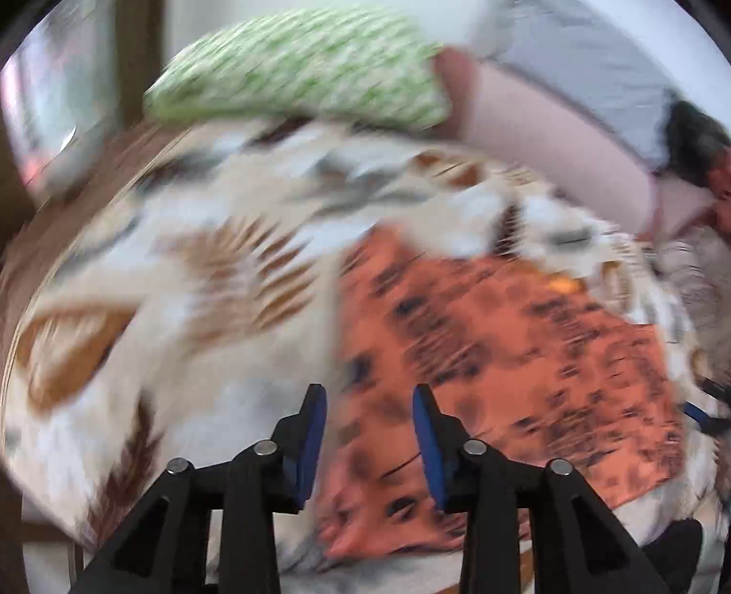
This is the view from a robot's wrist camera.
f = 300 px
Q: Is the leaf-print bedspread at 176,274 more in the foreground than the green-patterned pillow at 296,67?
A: yes
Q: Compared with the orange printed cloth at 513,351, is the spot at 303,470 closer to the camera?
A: yes
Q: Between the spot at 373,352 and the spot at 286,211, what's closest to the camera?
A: spot at 373,352
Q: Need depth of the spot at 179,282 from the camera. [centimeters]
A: 22.3
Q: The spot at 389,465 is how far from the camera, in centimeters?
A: 15.8
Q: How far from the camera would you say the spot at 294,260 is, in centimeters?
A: 26.4
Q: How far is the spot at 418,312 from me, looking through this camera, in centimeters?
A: 22.3
